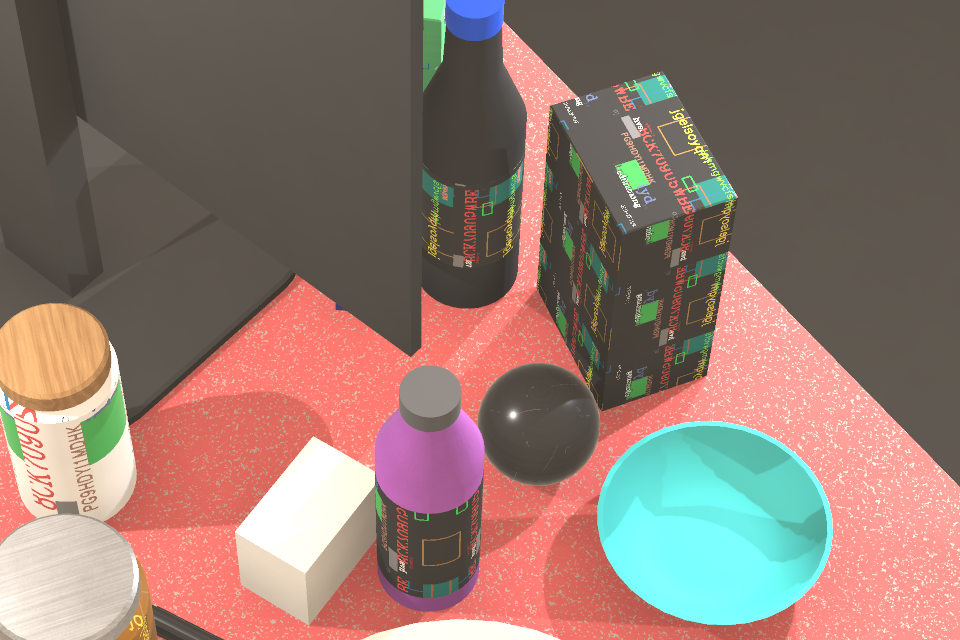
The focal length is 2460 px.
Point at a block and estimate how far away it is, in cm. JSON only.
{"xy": [308, 531], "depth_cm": 126.5}
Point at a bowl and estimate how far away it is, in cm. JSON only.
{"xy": [715, 523], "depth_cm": 133.4}
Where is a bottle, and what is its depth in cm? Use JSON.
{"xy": [472, 162], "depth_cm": 130.7}
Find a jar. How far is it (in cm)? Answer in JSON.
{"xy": [65, 413], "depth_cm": 123.5}
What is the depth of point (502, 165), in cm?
131.7
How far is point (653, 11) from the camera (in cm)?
277.0
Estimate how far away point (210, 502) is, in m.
1.339
